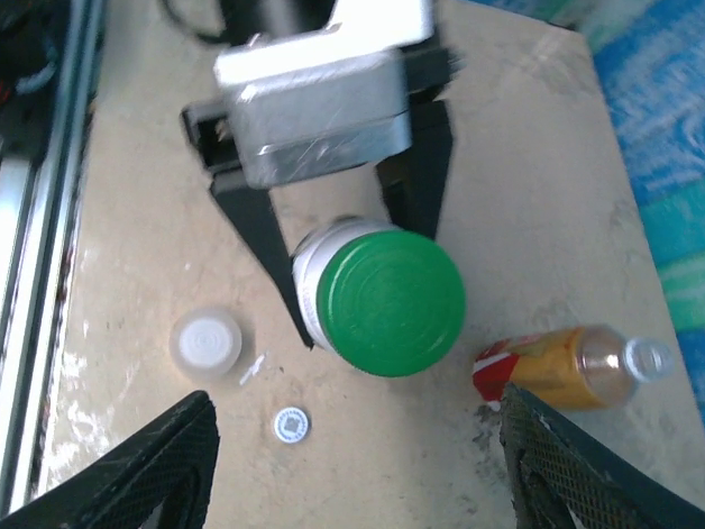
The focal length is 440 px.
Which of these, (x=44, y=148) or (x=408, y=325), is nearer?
(x=408, y=325)

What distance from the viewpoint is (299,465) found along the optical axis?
0.380 m

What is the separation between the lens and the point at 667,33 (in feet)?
2.063

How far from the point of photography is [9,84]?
384mm

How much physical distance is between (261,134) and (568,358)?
0.331m

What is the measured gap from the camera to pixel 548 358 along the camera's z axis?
1.202 feet

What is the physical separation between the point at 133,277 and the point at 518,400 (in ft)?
1.227

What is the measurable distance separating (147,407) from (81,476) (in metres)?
0.334

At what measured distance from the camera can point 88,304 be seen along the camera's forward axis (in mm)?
366

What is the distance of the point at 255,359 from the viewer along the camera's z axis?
0.396 metres

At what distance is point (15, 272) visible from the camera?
1.173ft

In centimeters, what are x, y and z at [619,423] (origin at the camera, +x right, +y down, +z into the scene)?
(30.8, 18.4, 50.5)

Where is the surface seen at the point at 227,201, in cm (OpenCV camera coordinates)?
(-4.5, -2.3, 15.8)

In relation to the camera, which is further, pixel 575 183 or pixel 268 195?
pixel 575 183

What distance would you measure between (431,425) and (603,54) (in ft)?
2.222

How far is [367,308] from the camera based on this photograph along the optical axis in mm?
114

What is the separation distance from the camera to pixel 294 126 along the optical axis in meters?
0.099

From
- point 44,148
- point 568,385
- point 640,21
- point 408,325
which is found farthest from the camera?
point 640,21

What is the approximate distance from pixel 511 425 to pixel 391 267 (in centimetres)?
4.6

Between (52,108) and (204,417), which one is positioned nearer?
(204,417)

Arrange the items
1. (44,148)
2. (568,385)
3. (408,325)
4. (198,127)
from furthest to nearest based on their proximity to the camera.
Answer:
(44,148) > (568,385) > (198,127) > (408,325)

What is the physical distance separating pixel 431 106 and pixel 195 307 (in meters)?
0.302

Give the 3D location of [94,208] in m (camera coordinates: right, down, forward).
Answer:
(-0.232, -0.050, 0.392)
